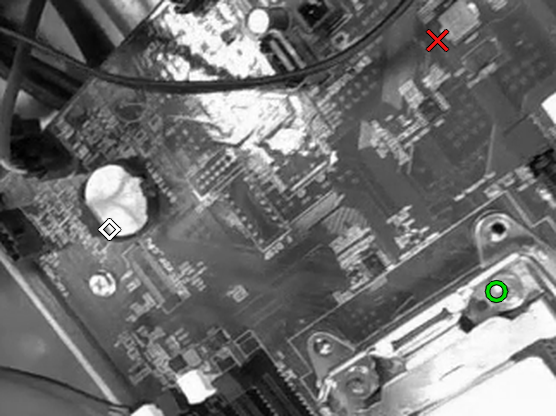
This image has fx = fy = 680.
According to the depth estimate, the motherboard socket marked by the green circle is 15.8 centimetres from the camera.
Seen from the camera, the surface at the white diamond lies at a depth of 19.8 centimetres.
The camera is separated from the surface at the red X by 15.9 centimetres.
